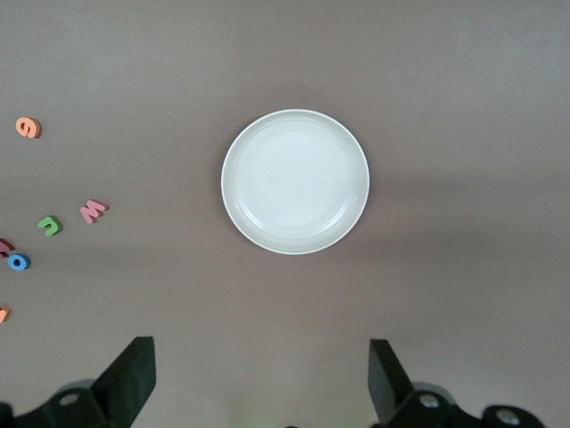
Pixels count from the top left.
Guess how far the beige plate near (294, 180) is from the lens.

0.506 meters.

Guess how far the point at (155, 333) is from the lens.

0.578 meters.

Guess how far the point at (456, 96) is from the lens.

0.479 meters.

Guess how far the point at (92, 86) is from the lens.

0.472 meters.

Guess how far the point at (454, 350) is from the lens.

0.588 meters.

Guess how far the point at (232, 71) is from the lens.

0.469 meters.

